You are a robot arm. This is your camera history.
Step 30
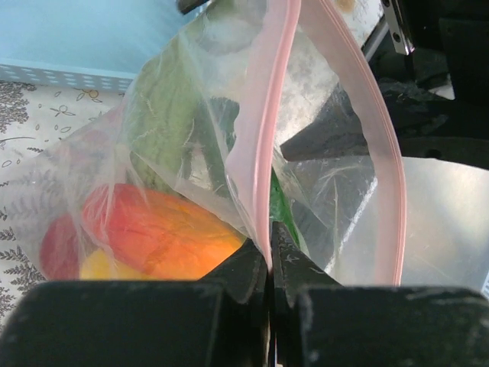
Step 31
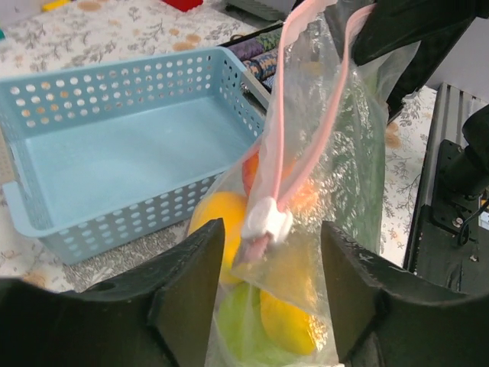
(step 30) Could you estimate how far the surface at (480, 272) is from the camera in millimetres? 585 millimeters
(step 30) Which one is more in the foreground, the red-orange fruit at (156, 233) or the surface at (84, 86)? the red-orange fruit at (156, 233)
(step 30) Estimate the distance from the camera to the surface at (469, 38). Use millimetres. 118 millimeters
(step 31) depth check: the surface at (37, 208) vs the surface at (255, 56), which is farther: the surface at (255, 56)
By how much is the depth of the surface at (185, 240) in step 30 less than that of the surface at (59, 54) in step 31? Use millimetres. 353 millimeters
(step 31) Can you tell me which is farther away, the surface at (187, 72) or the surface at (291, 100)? the surface at (187, 72)
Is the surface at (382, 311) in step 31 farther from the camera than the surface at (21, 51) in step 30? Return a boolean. false
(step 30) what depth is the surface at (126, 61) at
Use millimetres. 370 millimeters
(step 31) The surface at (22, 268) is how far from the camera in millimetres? 341 millimeters
